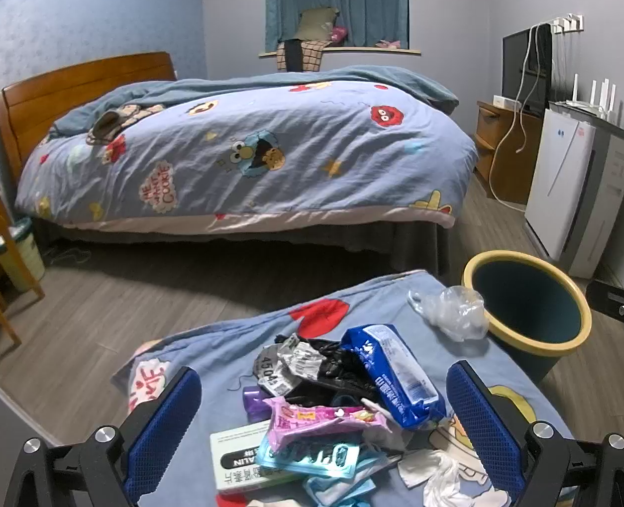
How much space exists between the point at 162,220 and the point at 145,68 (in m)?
2.134

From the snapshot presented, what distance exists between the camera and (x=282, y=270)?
3.112ft

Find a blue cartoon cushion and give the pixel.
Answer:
(204, 377)

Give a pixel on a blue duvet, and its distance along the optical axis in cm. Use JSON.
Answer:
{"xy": [246, 153], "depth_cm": 72.7}

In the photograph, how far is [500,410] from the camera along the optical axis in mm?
69

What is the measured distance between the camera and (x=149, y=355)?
0.392 m

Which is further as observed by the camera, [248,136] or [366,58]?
[366,58]

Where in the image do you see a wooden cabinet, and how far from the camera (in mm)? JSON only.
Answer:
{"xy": [506, 153], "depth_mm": 1257}

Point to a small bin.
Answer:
[21,252]

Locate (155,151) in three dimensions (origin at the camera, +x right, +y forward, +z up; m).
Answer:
(-0.473, 0.805, 0.316)

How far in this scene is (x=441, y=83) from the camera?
8.218 ft

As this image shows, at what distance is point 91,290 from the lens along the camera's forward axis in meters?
0.934

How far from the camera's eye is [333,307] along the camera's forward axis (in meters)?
0.461

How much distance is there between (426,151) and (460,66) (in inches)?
107.28

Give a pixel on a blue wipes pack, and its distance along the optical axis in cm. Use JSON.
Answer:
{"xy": [392, 375], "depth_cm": 29.2}

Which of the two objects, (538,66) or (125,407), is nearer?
(125,407)

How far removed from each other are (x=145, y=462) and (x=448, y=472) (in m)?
0.298

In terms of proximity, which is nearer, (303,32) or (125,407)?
(125,407)

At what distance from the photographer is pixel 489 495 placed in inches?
7.98

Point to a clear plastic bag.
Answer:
(454, 309)

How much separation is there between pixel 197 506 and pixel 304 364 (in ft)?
0.662

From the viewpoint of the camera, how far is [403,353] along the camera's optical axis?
31.1cm

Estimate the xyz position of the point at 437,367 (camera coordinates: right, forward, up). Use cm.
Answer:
(16.6, 36.1, -14.9)
